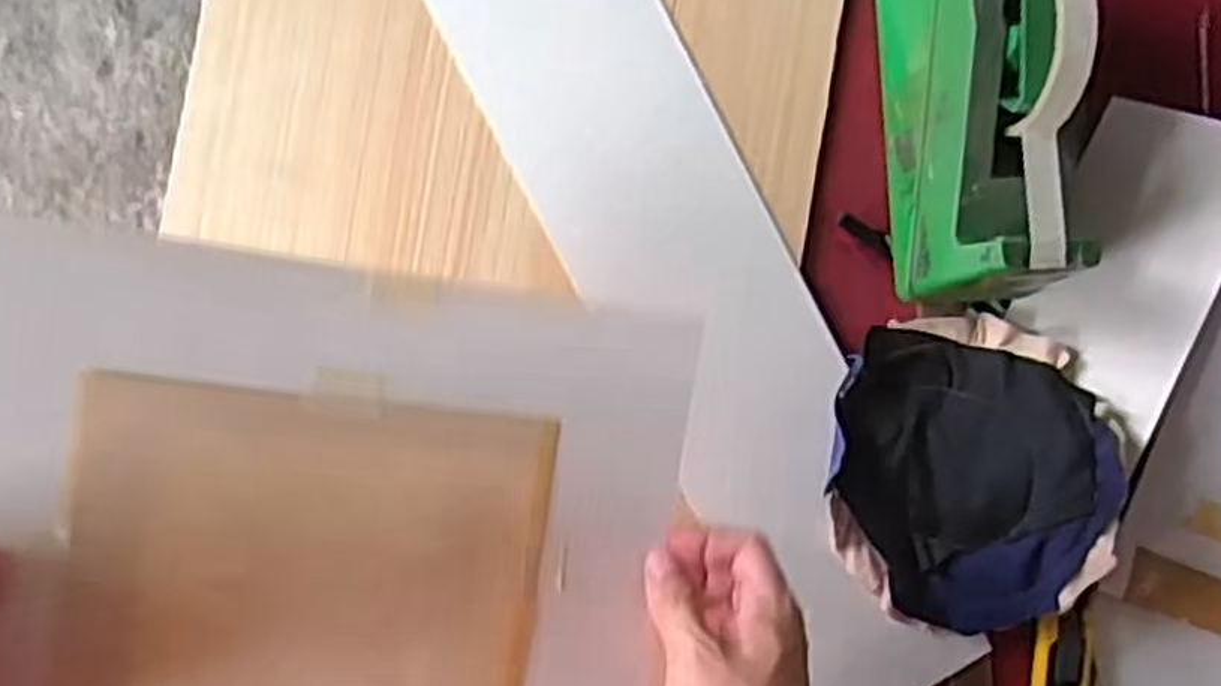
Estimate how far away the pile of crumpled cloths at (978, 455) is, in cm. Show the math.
Edges: (976, 314), (976, 635)
Real size ≈ 16.6 cm
Size in the image = 635 - 314 = 321 px
Focal length ≈ 1110 px
Depth = focal length * real size / size in the image = 1110 * 16.6 / 321 = 57.4 cm
